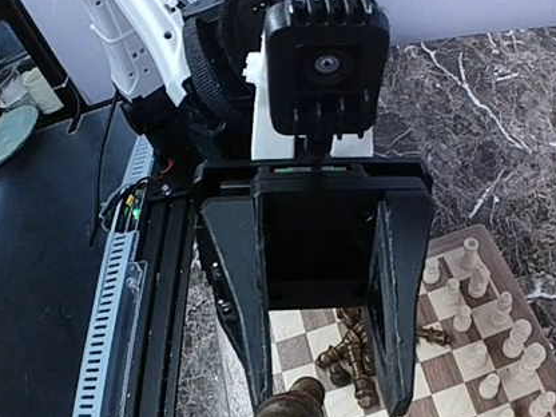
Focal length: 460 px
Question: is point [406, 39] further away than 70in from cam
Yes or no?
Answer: no

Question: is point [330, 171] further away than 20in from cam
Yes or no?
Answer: no

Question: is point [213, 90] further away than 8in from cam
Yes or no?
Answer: yes

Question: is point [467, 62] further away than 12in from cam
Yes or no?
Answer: yes

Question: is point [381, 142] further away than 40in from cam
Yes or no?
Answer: no

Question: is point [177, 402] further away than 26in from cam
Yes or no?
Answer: no

